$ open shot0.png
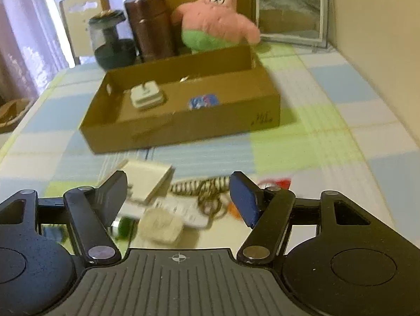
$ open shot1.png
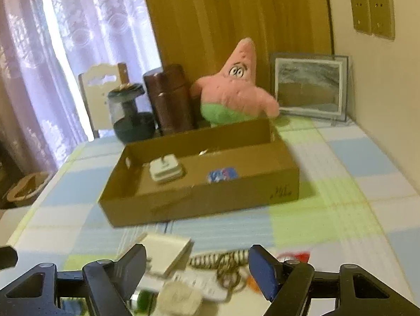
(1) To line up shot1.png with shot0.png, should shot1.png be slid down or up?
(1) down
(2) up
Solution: 2
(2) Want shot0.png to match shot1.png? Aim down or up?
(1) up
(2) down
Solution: 1
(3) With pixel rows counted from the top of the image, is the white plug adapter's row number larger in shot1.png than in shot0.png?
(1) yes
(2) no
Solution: 1
